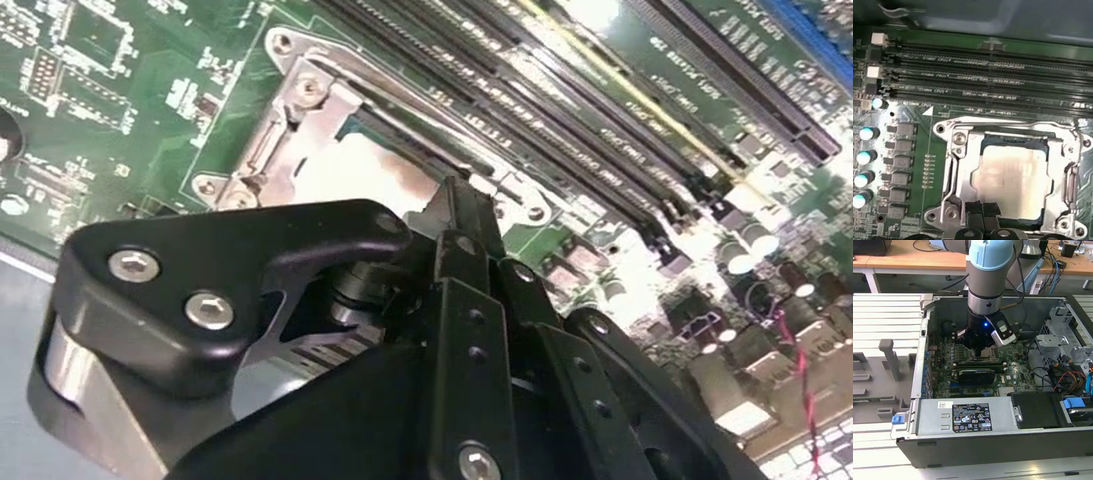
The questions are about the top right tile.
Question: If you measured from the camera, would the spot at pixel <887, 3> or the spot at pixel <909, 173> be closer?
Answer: the spot at pixel <887, 3>

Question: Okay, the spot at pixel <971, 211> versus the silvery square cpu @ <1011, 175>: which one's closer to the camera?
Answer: the spot at pixel <971, 211>

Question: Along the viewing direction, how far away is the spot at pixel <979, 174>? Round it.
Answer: 18 centimetres

